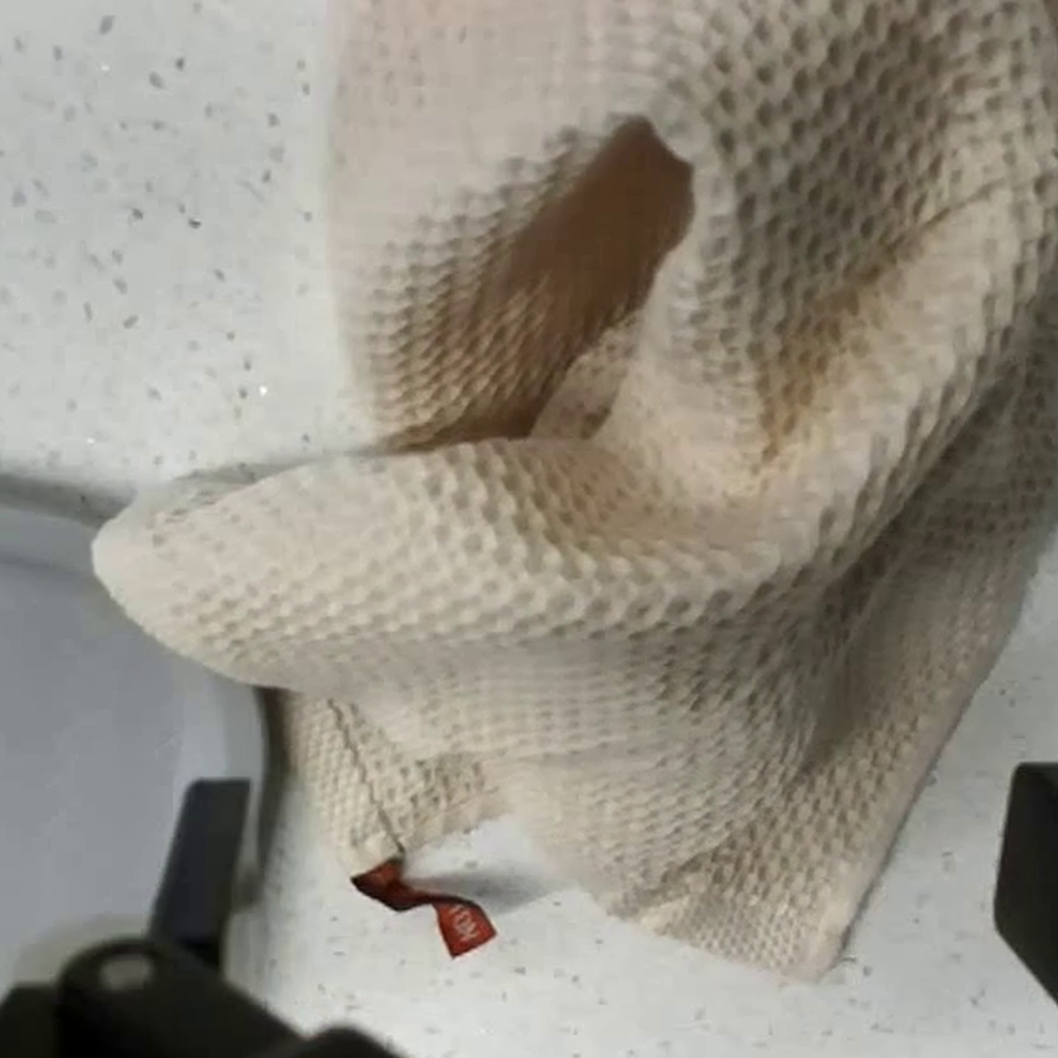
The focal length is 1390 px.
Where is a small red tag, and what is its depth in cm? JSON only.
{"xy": [385, 887], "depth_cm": 34.4}
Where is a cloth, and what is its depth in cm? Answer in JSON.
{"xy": [623, 611], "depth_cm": 21.4}
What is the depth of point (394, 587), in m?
0.233
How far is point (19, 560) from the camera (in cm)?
30.7
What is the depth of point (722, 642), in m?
0.223
